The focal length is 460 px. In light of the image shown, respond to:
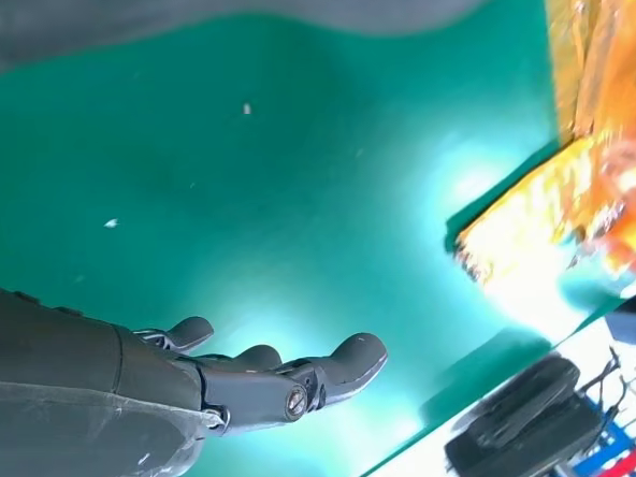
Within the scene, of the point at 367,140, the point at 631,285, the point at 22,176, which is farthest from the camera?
the point at 631,285

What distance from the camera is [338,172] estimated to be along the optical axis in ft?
0.899

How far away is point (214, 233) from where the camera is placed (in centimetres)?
25.7

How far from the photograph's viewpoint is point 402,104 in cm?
26.5

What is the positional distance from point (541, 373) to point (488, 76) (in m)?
0.554

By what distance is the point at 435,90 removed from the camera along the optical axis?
27.1 cm

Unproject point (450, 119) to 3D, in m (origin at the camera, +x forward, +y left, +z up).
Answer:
(0.292, -0.079, 0.072)

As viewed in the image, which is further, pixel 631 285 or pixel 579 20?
pixel 631 285

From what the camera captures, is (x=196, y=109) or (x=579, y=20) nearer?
(x=196, y=109)

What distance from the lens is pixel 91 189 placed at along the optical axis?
204 millimetres

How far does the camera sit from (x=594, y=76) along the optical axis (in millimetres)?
322

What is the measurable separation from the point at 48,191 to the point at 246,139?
95mm

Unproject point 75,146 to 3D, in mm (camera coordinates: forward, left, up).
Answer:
(188, 104, 40)

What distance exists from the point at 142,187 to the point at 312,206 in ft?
0.342

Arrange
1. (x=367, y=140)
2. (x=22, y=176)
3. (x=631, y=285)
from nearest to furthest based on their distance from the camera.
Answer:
1. (x=22, y=176)
2. (x=367, y=140)
3. (x=631, y=285)

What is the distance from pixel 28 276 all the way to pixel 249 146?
0.422ft

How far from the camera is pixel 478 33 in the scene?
0.259 metres

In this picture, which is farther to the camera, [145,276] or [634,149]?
[634,149]

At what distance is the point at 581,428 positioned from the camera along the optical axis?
0.800 m

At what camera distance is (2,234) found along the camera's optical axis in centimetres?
19.5

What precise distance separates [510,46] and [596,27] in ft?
0.190

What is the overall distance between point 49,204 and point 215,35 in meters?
0.105

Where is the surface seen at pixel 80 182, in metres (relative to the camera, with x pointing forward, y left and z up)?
(0.199, 0.108, 0.026)
